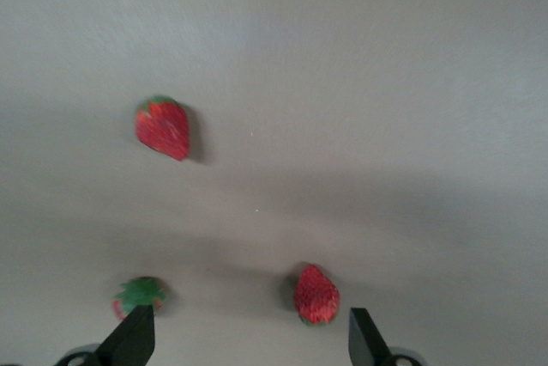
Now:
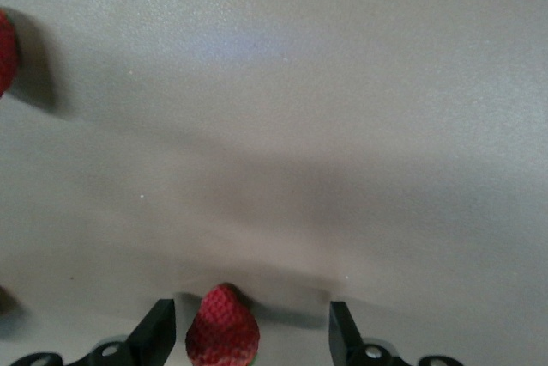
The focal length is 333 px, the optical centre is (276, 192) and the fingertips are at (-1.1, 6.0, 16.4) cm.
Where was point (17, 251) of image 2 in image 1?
[174, 254]
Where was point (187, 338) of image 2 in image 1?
[295, 300]
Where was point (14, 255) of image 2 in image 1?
[172, 257]
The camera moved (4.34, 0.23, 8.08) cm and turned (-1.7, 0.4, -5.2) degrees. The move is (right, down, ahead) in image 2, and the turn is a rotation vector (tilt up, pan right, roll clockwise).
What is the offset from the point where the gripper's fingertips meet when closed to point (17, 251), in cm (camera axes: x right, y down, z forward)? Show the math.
Same point in image 1: (174, 254)
Lens distortion: small
Without the rotation = (174, 254) rotated by (1.7, -0.4, 5.2) degrees = (167, 234)
Shift in x = 167 − 17 = 150 px
Pixels from centre = 167 − 276 = -109 px
Depth = (focal length × move right − pixels from centre × move ahead) / shift = (333 × 4.34 − (-109) × 8.08) / 150 = (1445.22 − (-880.72)) / 150 = 2325.94 / 150 = 15.5 cm
Right of the camera ≈ -12.2 cm
Down from the camera ≈ 2.7 cm
From the fingertips = (right, down, depth) − fingertips = (-12.2, 2.7, 15.5) − (-1.1, 6.0, 16.4) = (-11.1, -3.3, -0.9) cm
Between the fingers? no
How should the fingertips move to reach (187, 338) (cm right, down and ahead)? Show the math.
Same point in image 1: (295, 300)
Lens distortion: small
Without the rotation = (295, 300) rotated by (1.7, -0.4, 5.2) degrees = (283, 290)
Shift in x = 283 − 187 = 96 px
Pixels from centre = 283 − 276 = 7 px
Depth = (focal length × move right − pixels from centre × move ahead) / shift = (333 × 4.34 − 7 × 8.08) / 96 = (1445.22 − 56.56) / 96 = 1388.66 / 96 = 14.5 cm
Right of the camera = (x − centre x) × depth / focal length = (187 − 276) × 14.5 / 333 = -3.9 cm
Down from the camera = (y − centre y) × depth / focal length = (338 − 192) × 14.5 / 333 = 6.4 cm
From the fingertips = (right, down, depth) − fingertips = (-3.9, 6.4, 14.5) − (-1.1, 6.0, 16.4) = (-2.8, 0.4, -1.9) cm
Between the fingers? maybe
